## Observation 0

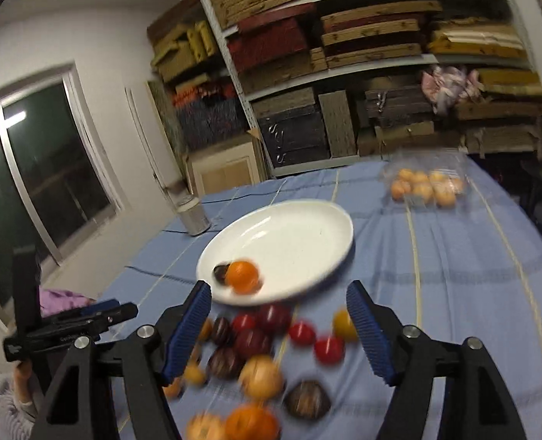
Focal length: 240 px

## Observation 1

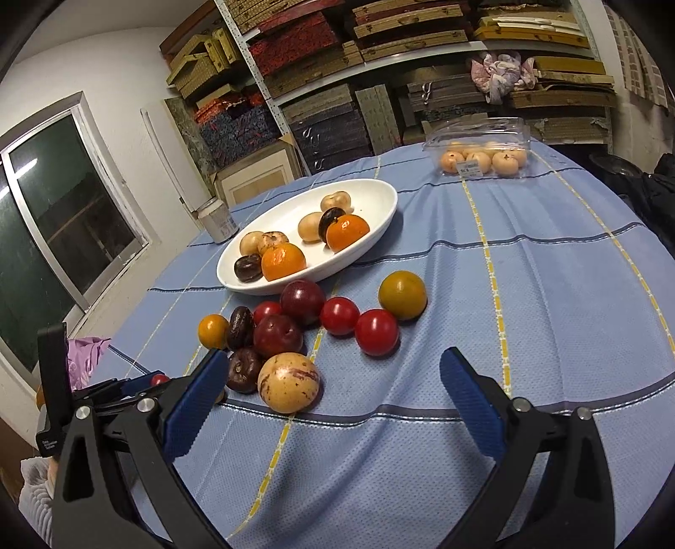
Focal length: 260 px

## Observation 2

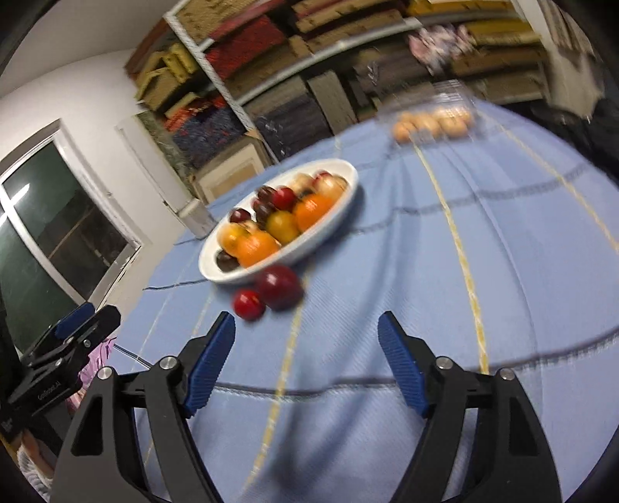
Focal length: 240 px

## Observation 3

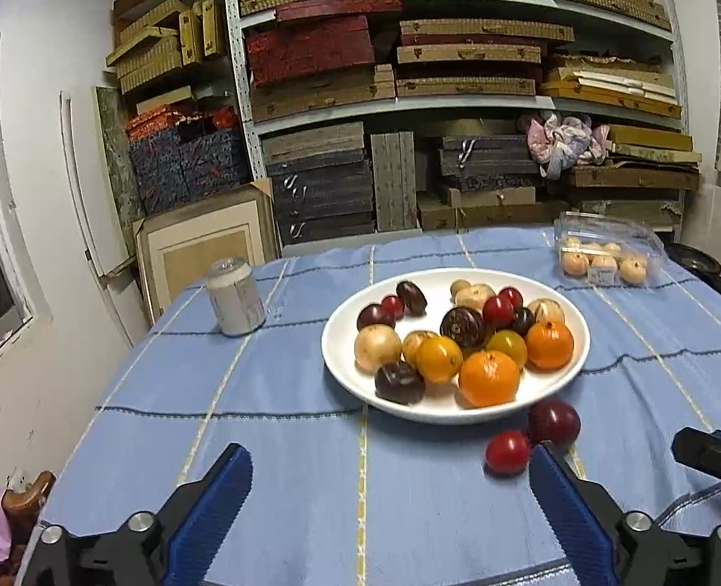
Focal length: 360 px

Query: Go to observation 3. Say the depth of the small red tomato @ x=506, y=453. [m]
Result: 0.204 m
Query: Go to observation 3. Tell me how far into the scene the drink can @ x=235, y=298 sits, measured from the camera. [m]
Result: 0.435 m
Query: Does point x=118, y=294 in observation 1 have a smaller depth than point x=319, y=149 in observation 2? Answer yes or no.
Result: no
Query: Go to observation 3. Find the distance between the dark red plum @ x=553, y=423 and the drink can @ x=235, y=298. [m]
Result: 0.374 m
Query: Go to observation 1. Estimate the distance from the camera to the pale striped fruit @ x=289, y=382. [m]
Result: 0.158 m
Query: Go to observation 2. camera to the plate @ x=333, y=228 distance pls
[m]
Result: 0.250 m
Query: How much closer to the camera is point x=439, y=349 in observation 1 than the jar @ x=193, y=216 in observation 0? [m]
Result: 0.388 m
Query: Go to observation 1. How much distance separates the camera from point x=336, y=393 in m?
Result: 0.172 m
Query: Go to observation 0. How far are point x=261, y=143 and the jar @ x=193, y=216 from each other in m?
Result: 0.957 m
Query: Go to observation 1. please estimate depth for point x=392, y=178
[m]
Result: 0.438 m
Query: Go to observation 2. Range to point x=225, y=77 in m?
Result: 0.980 m
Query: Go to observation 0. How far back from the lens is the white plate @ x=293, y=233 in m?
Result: 0.429 m
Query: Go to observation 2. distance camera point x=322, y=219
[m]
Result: 0.245 m
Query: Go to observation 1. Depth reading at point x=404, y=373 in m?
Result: 0.155 m
